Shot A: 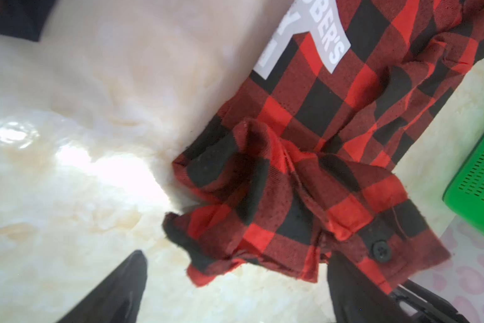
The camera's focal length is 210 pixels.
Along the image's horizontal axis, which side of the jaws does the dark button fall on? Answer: right
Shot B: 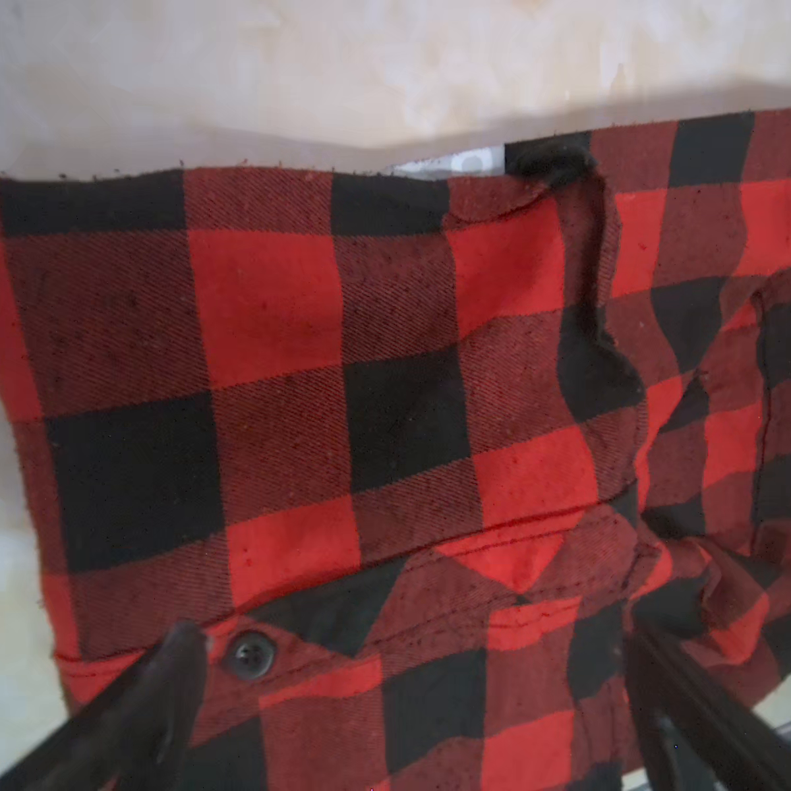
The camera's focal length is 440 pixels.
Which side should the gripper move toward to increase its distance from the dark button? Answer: right
